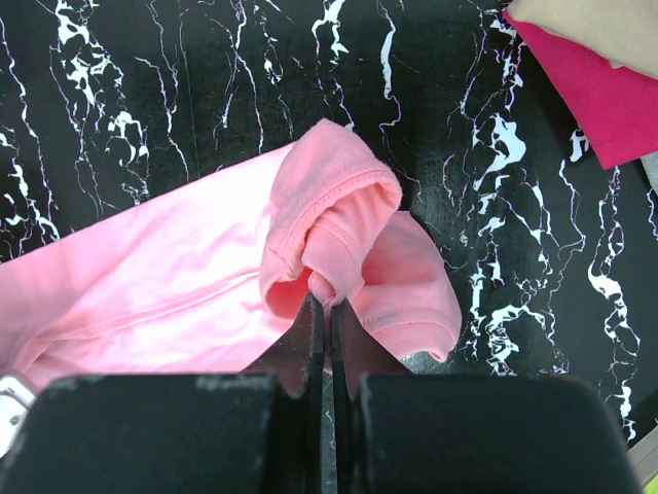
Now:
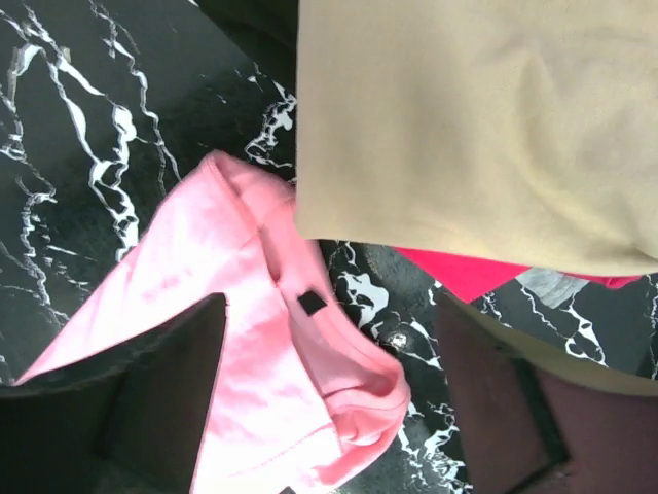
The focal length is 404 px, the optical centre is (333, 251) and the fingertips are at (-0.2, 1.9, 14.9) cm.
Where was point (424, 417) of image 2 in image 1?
[503, 285]
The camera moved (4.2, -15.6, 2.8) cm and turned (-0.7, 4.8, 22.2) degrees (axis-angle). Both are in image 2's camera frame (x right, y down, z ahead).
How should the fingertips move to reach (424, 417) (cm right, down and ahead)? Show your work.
Match in image 1: (503, 285)
Lens distortion: small
Without the rotation = (503, 285) rotated by (0.7, -4.8, -22.2) degrees = (464, 221)
Shift in y = 221 - 417 = -196 px
Pixels from centre = 221 - 251 = -30 px
Depth = (focal length * move down - pixels from centre * move ahead) / shift = (404 * (-15.6) - (-30) * 2.8) / (-196) = (-6302.4 - (-84)) / (-196) = -6218.4 / (-196) = 31.7 cm
Right of the camera = (x - centre x) * depth / focal length = (424 - 333) * 31.7 / 404 = 7.1 cm
Down from the camera = (y - centre y) * depth / focal length = (417 - 251) * 31.7 / 404 = 13.0 cm
Offset = (right, down, depth) - fingertips = (7.1, 13.0, 31.7) - (-0.2, 1.9, 14.9) = (7.3, 11.1, 16.8) cm
Between the fingers? no
